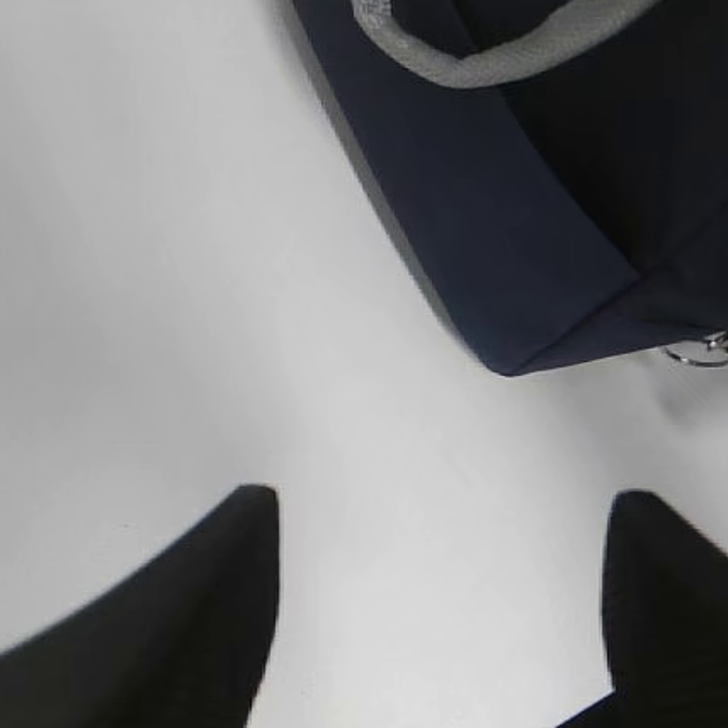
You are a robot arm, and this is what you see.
Vertical gripper aim correction toward the grey strap handle (wrist cam):
Up
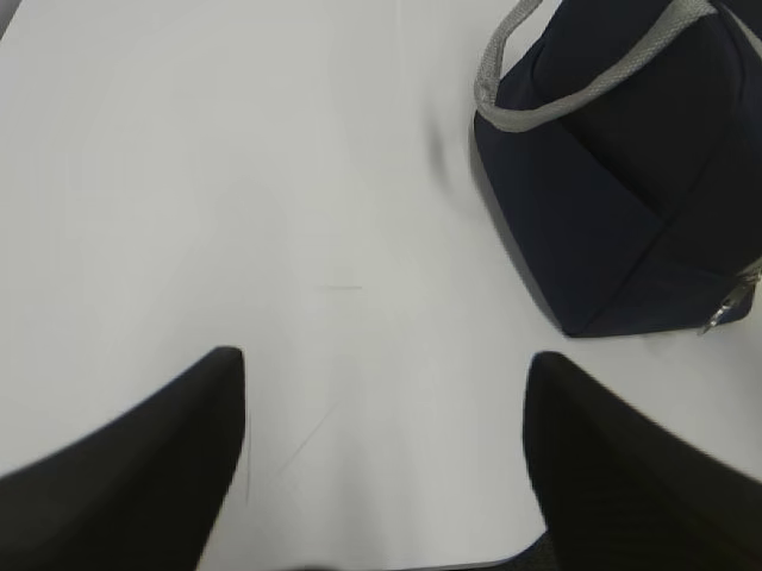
Vertical gripper aim correction toward the navy lunch bag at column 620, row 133 (wrist cam):
Up
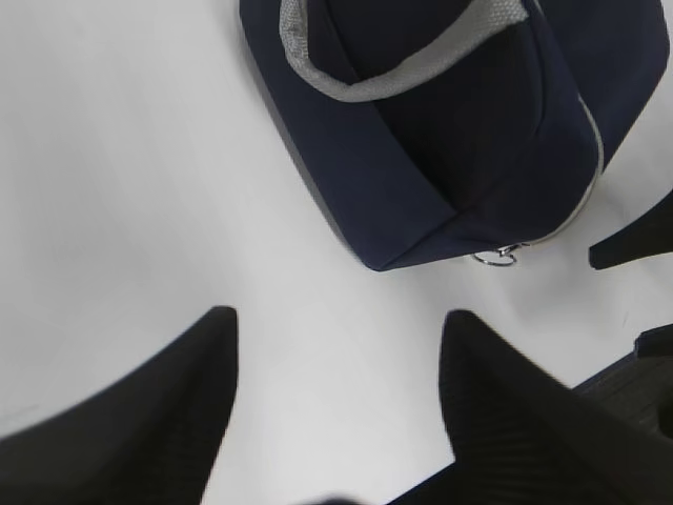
Vertical gripper aim correction toward the navy lunch bag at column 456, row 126 (wrist cam):
Up
